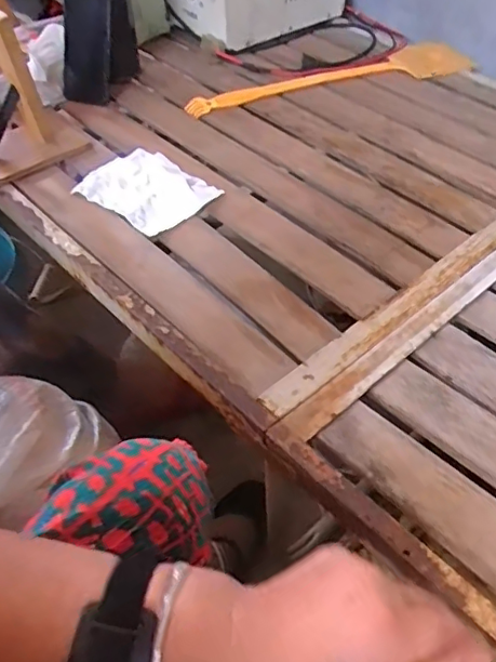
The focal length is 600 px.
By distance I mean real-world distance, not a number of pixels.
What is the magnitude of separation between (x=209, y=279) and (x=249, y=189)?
0.172m

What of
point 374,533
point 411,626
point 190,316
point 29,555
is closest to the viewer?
point 411,626

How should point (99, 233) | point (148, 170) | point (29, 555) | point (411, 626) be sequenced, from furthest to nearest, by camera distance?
point (148, 170) > point (99, 233) > point (29, 555) > point (411, 626)

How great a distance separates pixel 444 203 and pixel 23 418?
55.5cm

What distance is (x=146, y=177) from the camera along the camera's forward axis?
2.541ft

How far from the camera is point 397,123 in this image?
91.3 centimetres

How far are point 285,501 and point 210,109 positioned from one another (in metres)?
0.591

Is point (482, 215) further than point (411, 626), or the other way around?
point (482, 215)

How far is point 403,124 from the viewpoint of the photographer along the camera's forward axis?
0.908 meters

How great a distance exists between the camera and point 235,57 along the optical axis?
1.038 meters

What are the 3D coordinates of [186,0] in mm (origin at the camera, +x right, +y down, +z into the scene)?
(-107, -581, 1054)

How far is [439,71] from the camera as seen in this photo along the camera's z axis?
0.993 m

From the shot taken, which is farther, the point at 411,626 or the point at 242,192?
the point at 242,192

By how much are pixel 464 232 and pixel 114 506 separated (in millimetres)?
530

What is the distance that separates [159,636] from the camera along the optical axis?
285 mm

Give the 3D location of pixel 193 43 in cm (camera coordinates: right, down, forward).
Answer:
(-9.3, -50.0, 104.4)

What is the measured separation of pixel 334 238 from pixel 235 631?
533mm

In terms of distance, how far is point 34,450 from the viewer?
22.47 inches

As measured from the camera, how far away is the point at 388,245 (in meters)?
0.728

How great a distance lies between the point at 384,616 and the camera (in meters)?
0.273

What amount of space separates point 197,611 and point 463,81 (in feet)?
3.001

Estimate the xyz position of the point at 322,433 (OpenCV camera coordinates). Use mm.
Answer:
(67, 91, 537)

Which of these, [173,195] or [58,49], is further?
[58,49]
